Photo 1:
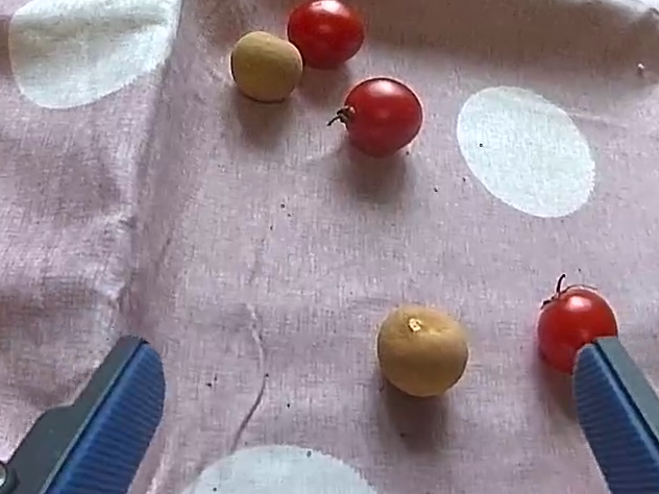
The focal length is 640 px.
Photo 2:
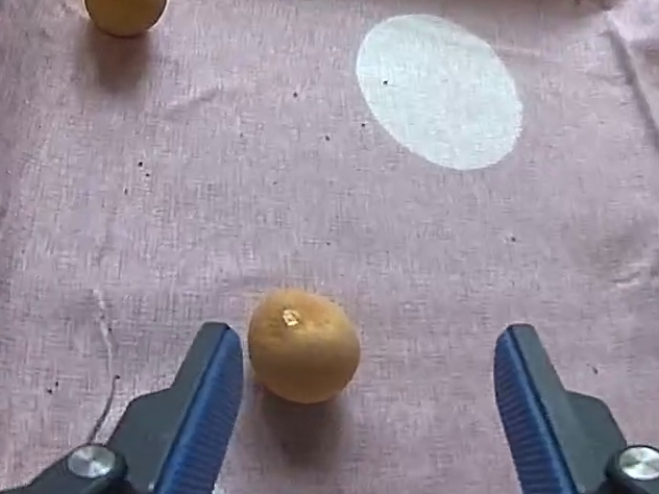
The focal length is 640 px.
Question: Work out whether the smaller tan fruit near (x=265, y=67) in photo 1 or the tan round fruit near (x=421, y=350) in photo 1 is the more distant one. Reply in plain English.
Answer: Measured from the camera, the farther of the smaller tan fruit near (x=265, y=67) in photo 1 and the tan round fruit near (x=421, y=350) in photo 1 is the smaller tan fruit.

